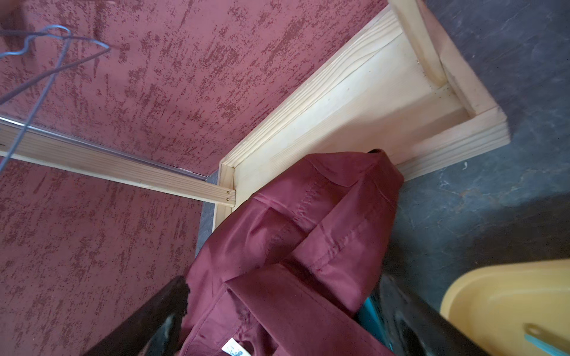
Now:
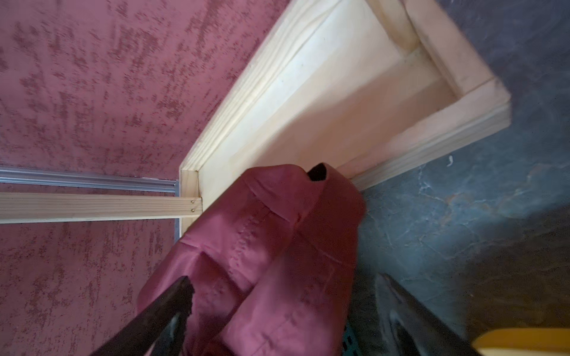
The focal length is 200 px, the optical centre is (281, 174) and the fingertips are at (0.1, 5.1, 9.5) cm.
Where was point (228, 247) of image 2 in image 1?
[296, 201]
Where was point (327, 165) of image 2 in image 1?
[379, 148]
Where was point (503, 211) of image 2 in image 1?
[502, 201]
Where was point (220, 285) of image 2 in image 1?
[288, 226]
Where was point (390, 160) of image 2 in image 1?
[420, 156]
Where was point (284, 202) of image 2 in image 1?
[341, 174]
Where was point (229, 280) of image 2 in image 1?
[295, 224]
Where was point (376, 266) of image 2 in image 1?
[400, 244]
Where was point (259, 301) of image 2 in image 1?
[336, 220]
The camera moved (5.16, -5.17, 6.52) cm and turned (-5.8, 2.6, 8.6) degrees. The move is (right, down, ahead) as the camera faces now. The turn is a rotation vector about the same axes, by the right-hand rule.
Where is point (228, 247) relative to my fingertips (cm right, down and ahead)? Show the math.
Same point in image 1: (296, 201)
Lens distortion: small
Corrected for the turn = (296, 201) rotated by (5.8, -2.6, -8.6) degrees = (289, 179)
Shift in y = 179 − 247 = -68 px
Pixels from centre = 179 − 174 = 5 px
Depth = (focal length × move down − pixels from centre × move ahead) ÷ shift = (200 × (-5.17) − 5 × 6.52) ÷ (-68) = (-1034 − 32.6) ÷ (-68) = -1066.6 ÷ (-68) = 15.7 cm
Right of the camera ≈ -4.1 cm
Down from the camera ≈ 5.4 cm
Offset = (right, down, depth) − fingertips = (-4.1, 5.4, 15.7) − (0.1, 5.1, 9.5) = (-4.2, 0.3, 6.2) cm
Is that point where the fingertips would close? no
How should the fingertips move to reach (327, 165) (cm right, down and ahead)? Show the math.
Same point in image 1: (379, 148)
Lens distortion: small
Corrected for the turn = (379, 148) rotated by (5.8, -2.6, -8.6) degrees = (364, 114)
Shift in y = 114 − 165 = -51 px
Pixels from centre = 114 − 174 = -60 px
Depth = (focal length × move down − pixels from centre × move ahead) ÷ shift = (200 × (-5.17) − (-60) × 6.52) ÷ (-51) = (-1034 − (-391.2)) ÷ (-51) = -642.8 ÷ (-51) = 12.6 cm
Right of the camera = (x − centre x) × depth ÷ focal length = (327 − 281) × 12.6 ÷ 200 = 2.9 cm
Down from the camera = (y − centre y) × depth ÷ focal length = (165 − 174) × 12.6 ÷ 200 = -0.6 cm
Offset = (right, down, depth) − fingertips = (2.9, -0.6, 12.6) − (0.1, 5.1, 9.5) = (2.8, -5.7, 3.1) cm
Is that point where the fingertips would close? no
